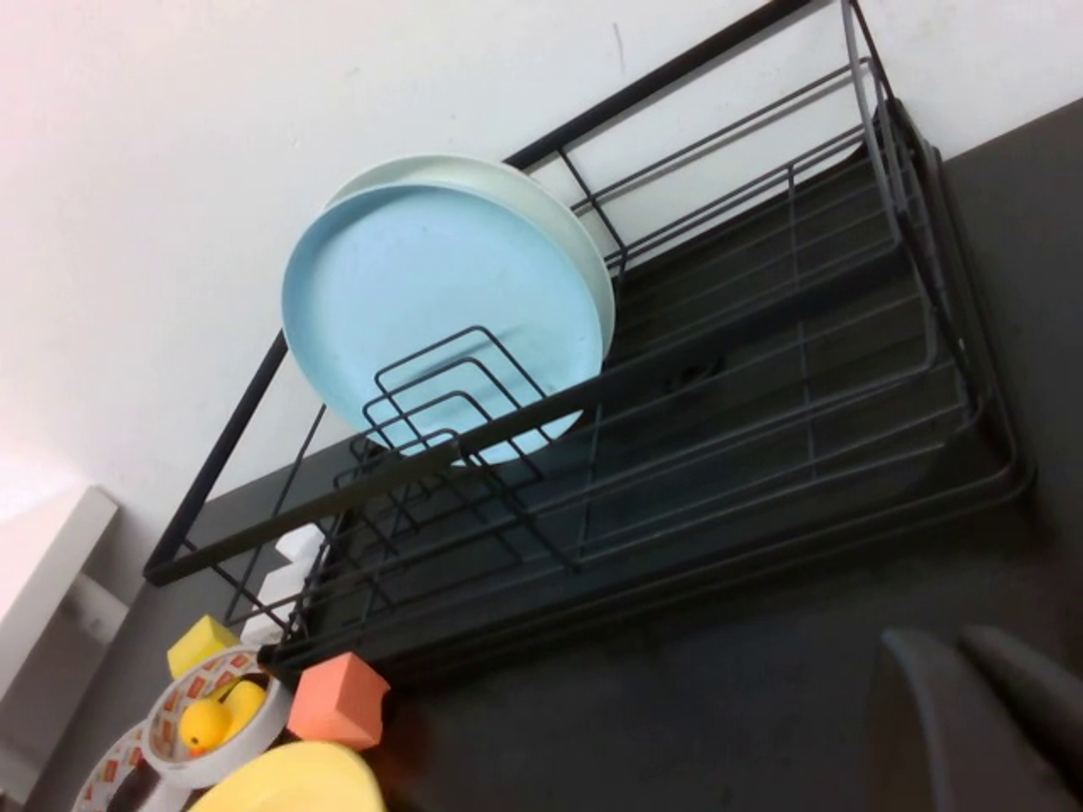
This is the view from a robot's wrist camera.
Which way the rack near column 818, row 359 moves to reach the orange cube near column 340, row 692, left or right in the image: left.
camera-frame move from the light blue plate near column 403, row 266 to the orange cube near column 340, row 692: 28 millimeters to the left, 232 millimeters down and 38 millimeters back
In the image, the rack near column 818, row 359 is, relative to the yellow plate near column 298, row 777, on the right.
In image terms, the vertical direction the rack near column 818, row 359 must move to reach the orange cube near column 340, row 692 is down.
Considering only the image's vertical axis, the way the rack near column 818, row 359 lies from the yellow plate near column 298, row 777 is up.
